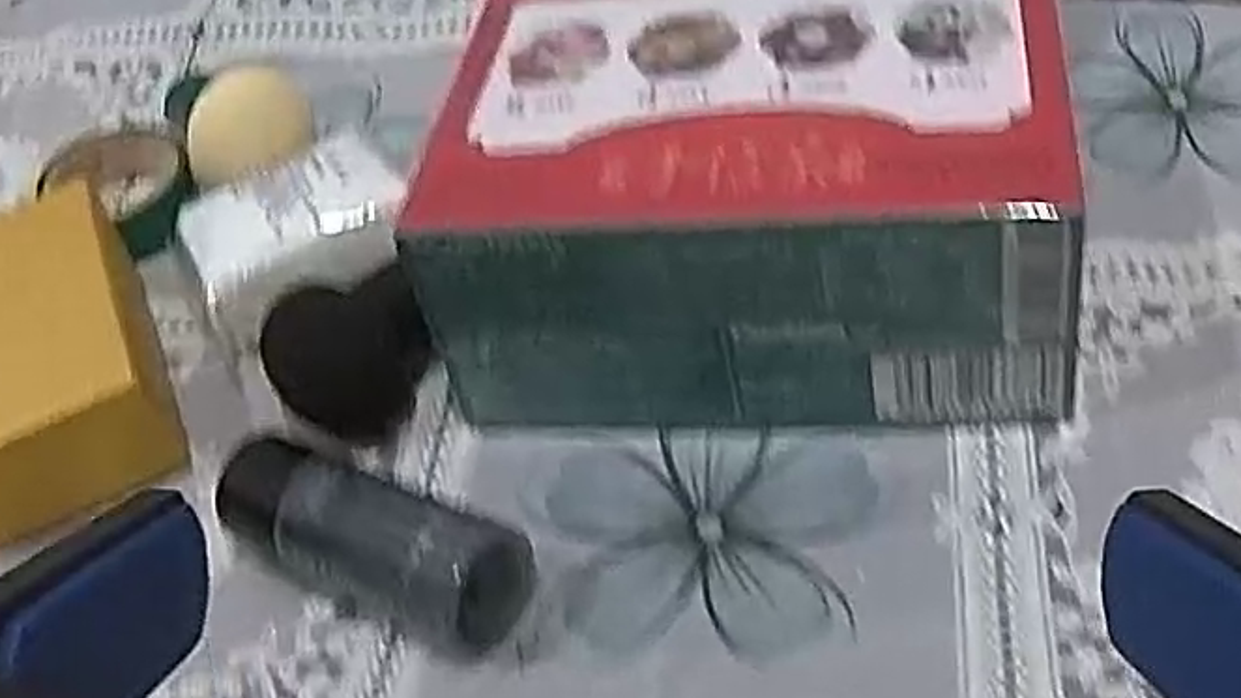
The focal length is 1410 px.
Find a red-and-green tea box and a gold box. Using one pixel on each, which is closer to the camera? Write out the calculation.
Red-and-green tea box: pixel (772, 191), depth ≈ 26.7 cm
Gold box: pixel (0, 395), depth ≈ 29.4 cm
Depths: 26.7 < 29.4
Answer: red-and-green tea box
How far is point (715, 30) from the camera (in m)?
0.311
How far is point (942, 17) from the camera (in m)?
0.302
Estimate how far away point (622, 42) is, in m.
0.314
